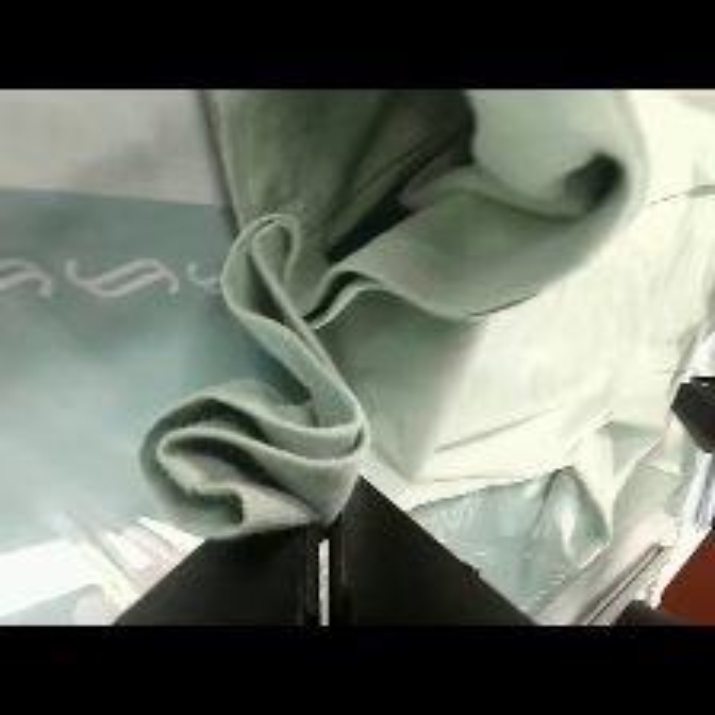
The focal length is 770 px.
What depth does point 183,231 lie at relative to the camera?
19.2 centimetres

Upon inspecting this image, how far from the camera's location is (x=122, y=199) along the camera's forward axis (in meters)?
0.177

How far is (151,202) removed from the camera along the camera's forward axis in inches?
7.21

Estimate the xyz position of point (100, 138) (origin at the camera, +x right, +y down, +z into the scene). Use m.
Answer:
(-0.051, -0.051, 0.169)

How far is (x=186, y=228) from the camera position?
7.59 inches

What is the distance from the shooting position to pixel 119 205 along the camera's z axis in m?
0.177

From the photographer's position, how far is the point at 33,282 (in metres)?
0.167

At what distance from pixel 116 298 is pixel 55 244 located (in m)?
0.021

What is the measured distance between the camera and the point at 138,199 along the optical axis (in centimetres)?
18.0

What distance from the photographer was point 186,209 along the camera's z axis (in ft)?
0.627

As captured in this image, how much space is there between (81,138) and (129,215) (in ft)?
0.068

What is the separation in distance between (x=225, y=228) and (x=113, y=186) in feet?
0.116

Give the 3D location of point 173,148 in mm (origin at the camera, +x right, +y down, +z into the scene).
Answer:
(-38, -53, 183)

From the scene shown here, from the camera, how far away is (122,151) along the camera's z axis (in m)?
0.174

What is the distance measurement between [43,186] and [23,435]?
0.056 meters

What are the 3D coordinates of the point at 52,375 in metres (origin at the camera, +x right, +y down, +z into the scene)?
(-0.065, 0.001, 0.177)
